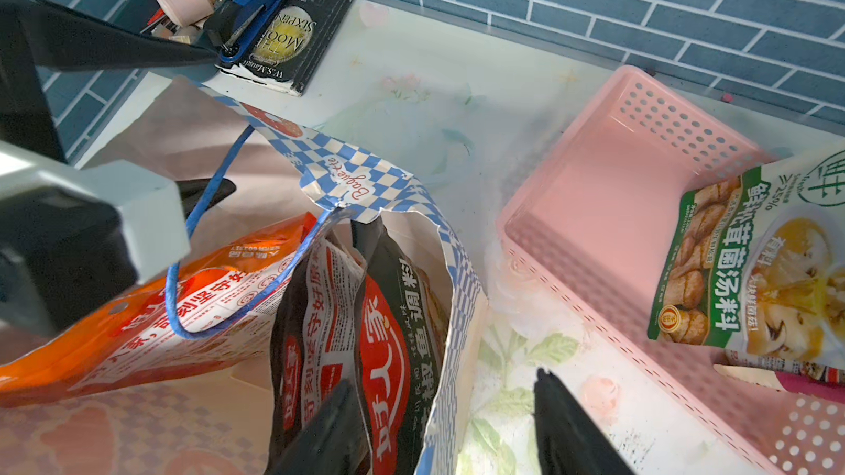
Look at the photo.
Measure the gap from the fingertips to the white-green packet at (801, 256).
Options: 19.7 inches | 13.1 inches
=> 13.1 inches
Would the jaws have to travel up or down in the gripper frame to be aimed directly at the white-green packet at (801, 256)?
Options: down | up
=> down
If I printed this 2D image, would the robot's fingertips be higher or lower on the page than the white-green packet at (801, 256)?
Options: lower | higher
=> lower
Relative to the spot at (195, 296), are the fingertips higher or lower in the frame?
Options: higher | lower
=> lower
